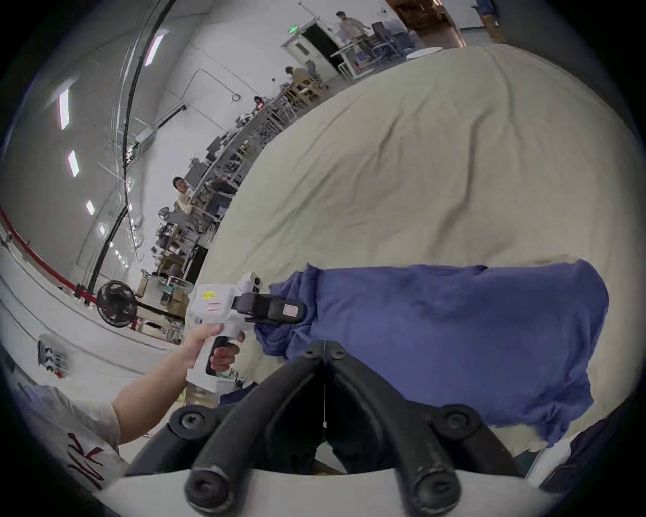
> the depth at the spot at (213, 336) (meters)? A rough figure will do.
The camera is 0.29 m from the spot at (213, 336).
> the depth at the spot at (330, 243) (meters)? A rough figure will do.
The camera is 0.36 m from the spot at (330, 243).
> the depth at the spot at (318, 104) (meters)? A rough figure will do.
The camera is 3.32 m from the spot at (318, 104).
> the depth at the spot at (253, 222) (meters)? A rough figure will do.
The camera is 0.67 m from the spot at (253, 222).
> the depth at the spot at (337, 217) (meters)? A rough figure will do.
The camera is 0.38 m from the spot at (337, 217).
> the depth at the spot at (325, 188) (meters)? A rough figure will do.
The camera is 0.45 m from the spot at (325, 188).
